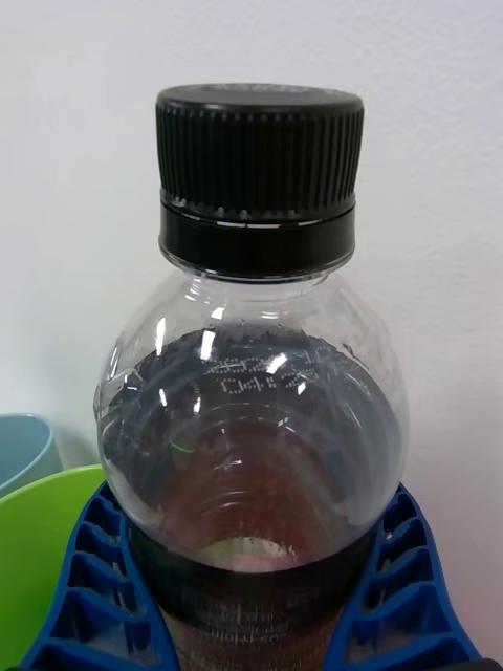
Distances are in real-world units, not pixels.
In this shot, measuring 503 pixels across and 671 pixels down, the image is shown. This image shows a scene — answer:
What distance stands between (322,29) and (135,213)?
6.27 inches

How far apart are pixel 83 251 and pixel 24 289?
0.337 ft

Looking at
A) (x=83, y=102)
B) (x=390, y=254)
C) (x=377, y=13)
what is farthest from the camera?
(x=83, y=102)

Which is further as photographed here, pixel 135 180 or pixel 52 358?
pixel 52 358

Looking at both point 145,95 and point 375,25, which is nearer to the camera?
point 375,25

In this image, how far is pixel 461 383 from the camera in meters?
0.24

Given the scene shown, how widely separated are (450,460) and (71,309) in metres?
0.31

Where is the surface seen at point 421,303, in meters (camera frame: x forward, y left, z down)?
(0.236, -0.100, -0.020)

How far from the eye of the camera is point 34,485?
13.12 inches

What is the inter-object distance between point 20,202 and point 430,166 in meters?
0.31

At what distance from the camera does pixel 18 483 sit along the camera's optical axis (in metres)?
0.35

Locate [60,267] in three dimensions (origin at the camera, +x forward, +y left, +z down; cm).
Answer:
(34.1, 15.6, -5.9)

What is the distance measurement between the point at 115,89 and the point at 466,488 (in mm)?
340

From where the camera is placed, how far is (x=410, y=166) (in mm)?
211

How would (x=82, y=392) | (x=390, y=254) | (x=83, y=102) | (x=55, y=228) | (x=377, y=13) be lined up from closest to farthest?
(x=377, y=13) < (x=390, y=254) < (x=83, y=102) < (x=55, y=228) < (x=82, y=392)

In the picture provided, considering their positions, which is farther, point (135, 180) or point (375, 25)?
point (135, 180)

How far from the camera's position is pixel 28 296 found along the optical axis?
38.3 cm

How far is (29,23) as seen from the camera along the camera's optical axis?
10.56 inches

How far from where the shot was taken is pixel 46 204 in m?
0.32

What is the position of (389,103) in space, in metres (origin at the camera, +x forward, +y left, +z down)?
(0.203, -0.071, -0.118)

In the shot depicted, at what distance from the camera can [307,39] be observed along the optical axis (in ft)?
0.68

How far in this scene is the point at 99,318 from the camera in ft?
1.14
